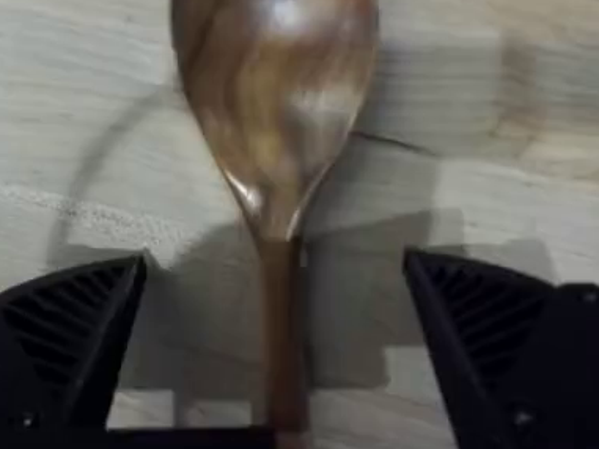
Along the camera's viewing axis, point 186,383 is 21.8 cm out.
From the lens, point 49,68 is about 20.1 cm away.
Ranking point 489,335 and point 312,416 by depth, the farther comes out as point 312,416.
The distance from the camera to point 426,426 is 22.2 cm.
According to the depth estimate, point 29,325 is 16.2 cm from the camera.
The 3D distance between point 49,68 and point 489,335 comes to 17.1 cm.
